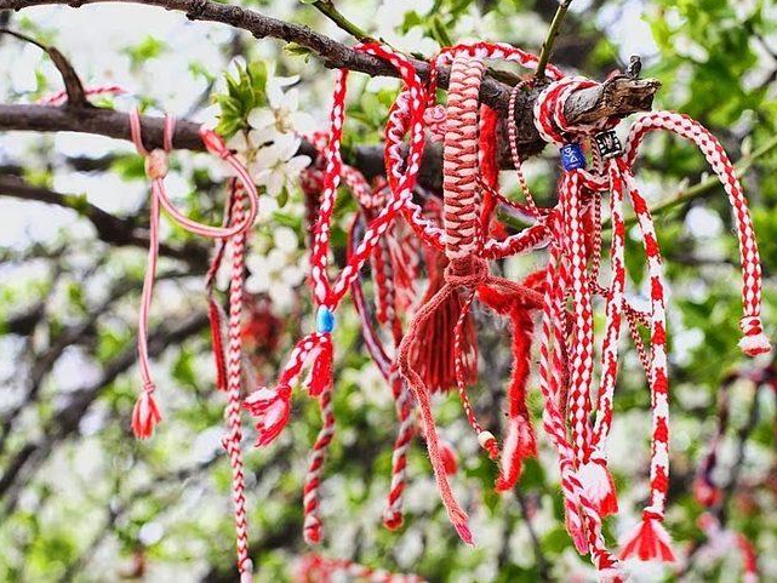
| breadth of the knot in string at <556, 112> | 2.6 centimeters |
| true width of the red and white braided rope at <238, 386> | 0.6 centimeters |
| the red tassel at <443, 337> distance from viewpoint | 63.9 centimeters |
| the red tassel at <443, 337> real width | 2.6 centimeters |
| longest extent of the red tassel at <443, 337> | 5.8 centimeters |
